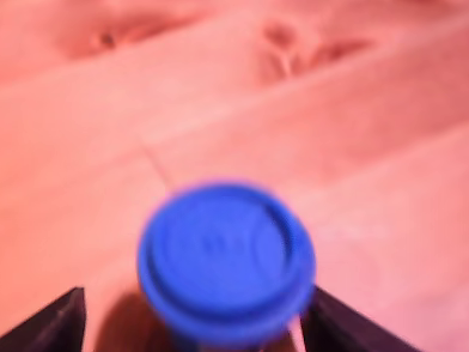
Does the cup at (227, 266) measure wider than 2 centimetres across? True or false?
Answer:
True.
What is the distance between the camera and the cup at (227, 266)? Round it. Answer in a sentence.
Answer:
The cup at (227, 266) is at a depth of 11 centimetres.
